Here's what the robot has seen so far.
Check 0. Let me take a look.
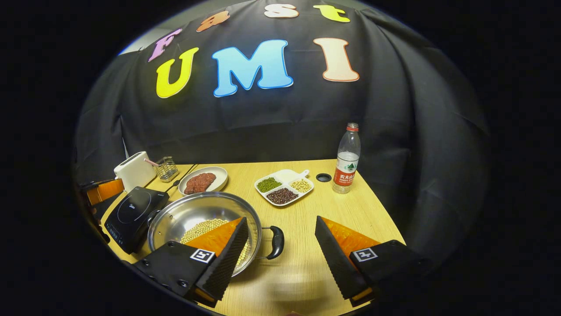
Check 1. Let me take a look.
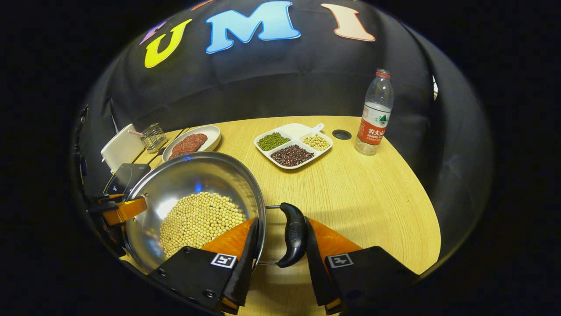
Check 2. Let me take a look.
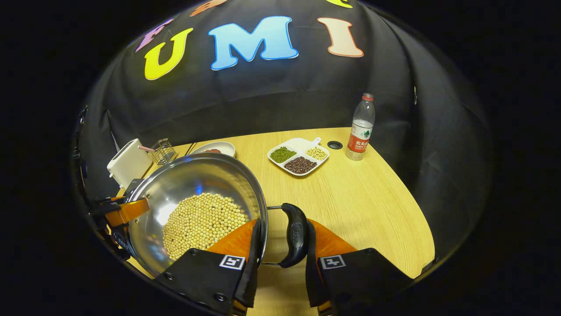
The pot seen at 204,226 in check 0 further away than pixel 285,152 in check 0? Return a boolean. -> false
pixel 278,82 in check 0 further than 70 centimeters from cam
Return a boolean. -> false
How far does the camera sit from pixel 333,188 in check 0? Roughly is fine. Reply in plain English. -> Pixel 333,188 in check 0 is at a depth of 41 centimeters.
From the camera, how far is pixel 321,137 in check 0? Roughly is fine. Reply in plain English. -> Seen from the camera, pixel 321,137 in check 0 lies at a depth of 61 centimeters.
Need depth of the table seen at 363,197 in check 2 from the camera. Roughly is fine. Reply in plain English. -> Measured from the camera, the table seen at 363,197 in check 2 is 29 centimeters away.
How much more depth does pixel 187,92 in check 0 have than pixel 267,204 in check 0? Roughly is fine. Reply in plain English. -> The additional distance from the camera to pixel 187,92 in check 0, beyond pixel 267,204 in check 0, is 13 centimeters.
